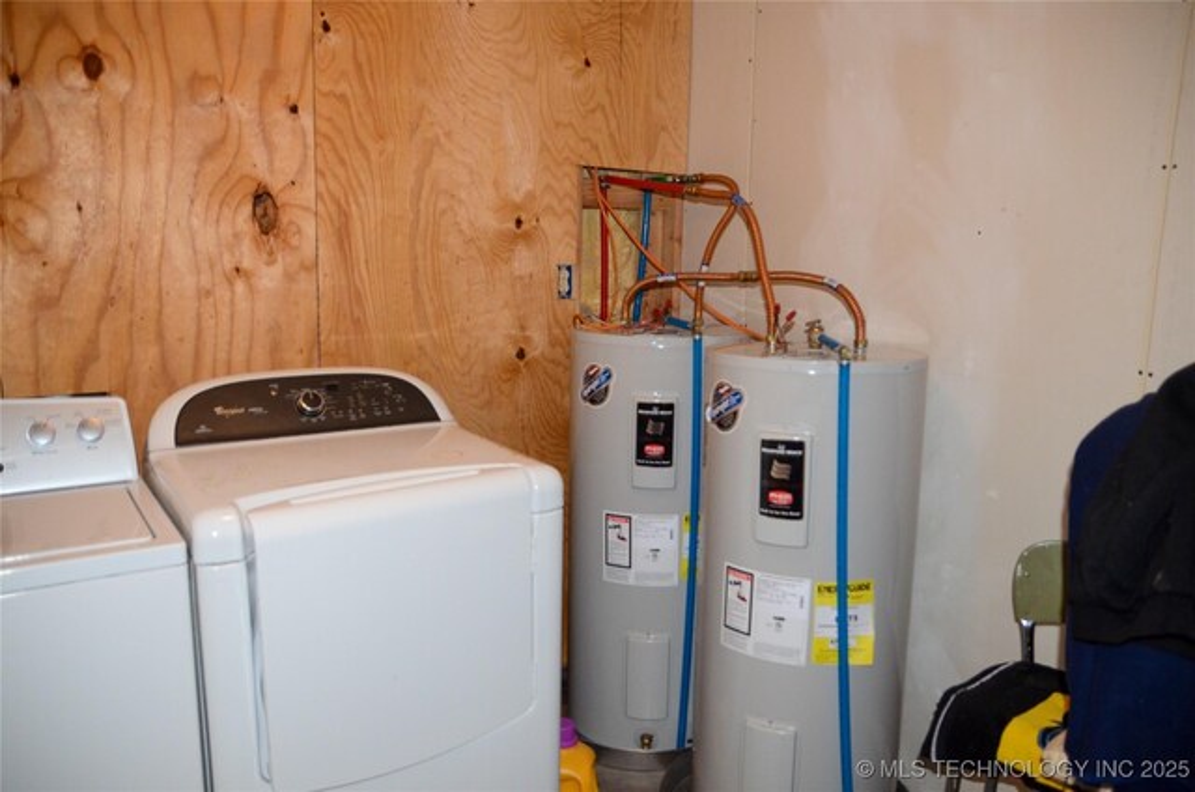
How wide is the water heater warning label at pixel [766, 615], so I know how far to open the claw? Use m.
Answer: Approximately 0.24m.
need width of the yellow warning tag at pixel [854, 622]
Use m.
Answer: Approximately 0.14m.
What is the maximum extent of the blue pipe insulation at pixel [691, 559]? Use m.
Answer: Approximately 1.13m.
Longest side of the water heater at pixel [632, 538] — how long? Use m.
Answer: Approximately 1.19m.
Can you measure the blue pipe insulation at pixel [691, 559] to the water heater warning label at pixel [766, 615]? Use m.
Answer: Approximately 0.44m.
